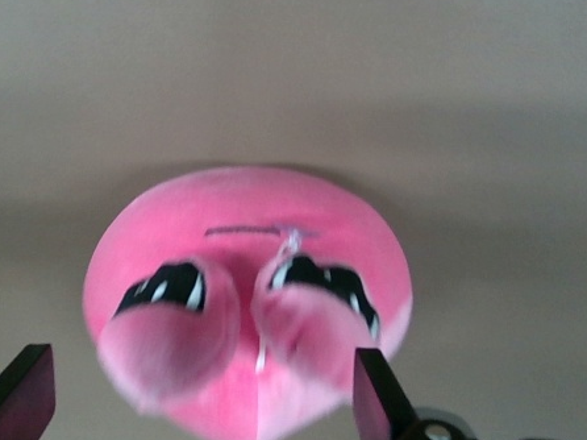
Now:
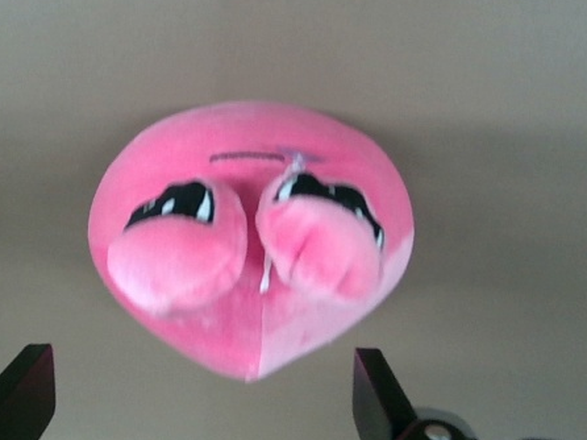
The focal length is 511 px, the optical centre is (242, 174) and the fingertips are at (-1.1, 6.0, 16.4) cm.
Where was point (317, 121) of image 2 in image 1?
[314, 189]
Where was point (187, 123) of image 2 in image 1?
[183, 192]
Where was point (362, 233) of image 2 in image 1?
[356, 324]
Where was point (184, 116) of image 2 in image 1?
[180, 183]
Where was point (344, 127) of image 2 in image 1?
[340, 191]
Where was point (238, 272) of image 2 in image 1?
[231, 358]
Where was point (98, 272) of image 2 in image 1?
[91, 341]
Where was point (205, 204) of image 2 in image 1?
[197, 290]
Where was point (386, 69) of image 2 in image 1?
[383, 127]
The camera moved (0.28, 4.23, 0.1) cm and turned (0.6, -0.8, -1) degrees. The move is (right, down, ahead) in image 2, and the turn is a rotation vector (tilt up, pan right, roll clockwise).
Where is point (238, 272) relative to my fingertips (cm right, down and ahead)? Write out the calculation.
In image 1: (231, 358)
Lens distortion: small
Corrected for the turn = (231, 358) rotated by (-0.6, 0.8, 1) degrees = (235, 364)
Shift in y = 364 - 272 = 92 px
Pixels from centre = 364 - 174 = 190 px
Depth = (focal length * move down - pixels from centre * move ahead) / shift = (511 * 4.23 - 190 * 0.1) / 92 = (2161.53 - 19) / 92 = 2142.53 / 92 = 23.3 cm
Right of the camera = (x - centre x) * depth / focal length = (238 - 242) * 23.3 / 511 = -0.2 cm
Down from the camera = (y - centre y) * depth / focal length = (272 - 174) * 23.3 / 511 = 4.5 cm
Offset = (right, down, depth) - fingertips = (-0.2, 4.5, 23.3) - (-1.1, 6.0, 16.4) = (0.9, -1.5, 6.9) cm
Would the fingertips close on that exact spot? no
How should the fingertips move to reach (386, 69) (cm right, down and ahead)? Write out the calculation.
In image 1: (383, 127)
Lens distortion: small
Corrected for the turn = (383, 127) rotated by (-0.6, 0.8, 1) degrees = (391, 135)
Shift in y = 135 - 69 = 66 px
Pixels from centre = 135 - 174 = -39 px
Depth = (focal length * move down - pixels from centre * move ahead) / shift = (511 * 4.23 - (-39) * 0.1) / 66 = (2161.53 - (-3.9)) / 66 = 2165.43 / 66 = 32.8 cm
Right of the camera = (x - centre x) * depth / focal length = (386 - 242) * 32.8 / 511 = 9.2 cm
Down from the camera = (y - centre y) * depth / focal length = (69 - 174) * 32.8 / 511 = -6.7 cm
Offset = (right, down, depth) - fingertips = (9.2, -6.7, 32.8) - (-1.1, 6.0, 16.4) = (10.3, -12.7, 16.4) cm
Would the fingertips close on that exact spot? no
